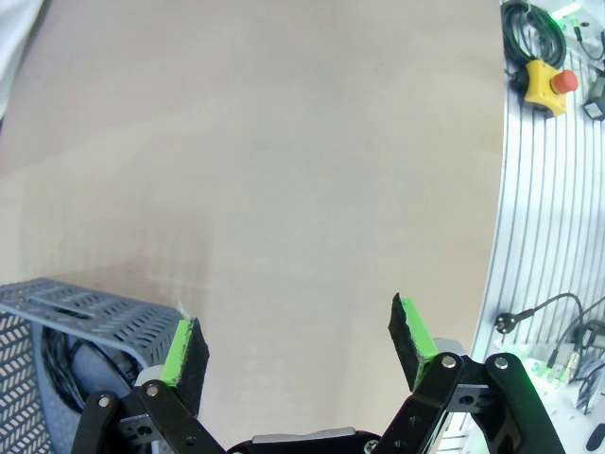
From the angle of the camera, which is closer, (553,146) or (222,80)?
(222,80)

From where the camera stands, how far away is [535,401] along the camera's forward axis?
7.0 cm

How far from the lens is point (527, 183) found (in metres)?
0.486

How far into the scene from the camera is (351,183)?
0.323 metres

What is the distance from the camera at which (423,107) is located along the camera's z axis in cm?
32.3

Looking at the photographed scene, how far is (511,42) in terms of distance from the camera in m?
0.448

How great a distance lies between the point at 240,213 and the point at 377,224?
0.131m

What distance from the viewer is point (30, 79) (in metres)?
0.290

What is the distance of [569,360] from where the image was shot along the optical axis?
1.457 ft

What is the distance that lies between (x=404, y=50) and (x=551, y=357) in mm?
543

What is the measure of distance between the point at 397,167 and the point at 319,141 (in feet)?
0.264

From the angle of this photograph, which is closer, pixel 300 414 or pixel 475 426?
pixel 300 414

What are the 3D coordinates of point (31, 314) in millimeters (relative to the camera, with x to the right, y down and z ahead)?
(-198, 60, 189)

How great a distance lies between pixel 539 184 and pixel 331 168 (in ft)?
1.358

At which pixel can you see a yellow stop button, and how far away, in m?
(545, 82), 0.422 m

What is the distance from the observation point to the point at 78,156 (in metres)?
0.303

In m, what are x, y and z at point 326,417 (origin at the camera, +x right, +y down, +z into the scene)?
(0.025, 0.201, 0.334)

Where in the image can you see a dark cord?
(55, 354)

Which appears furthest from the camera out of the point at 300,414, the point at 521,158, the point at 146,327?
the point at 521,158
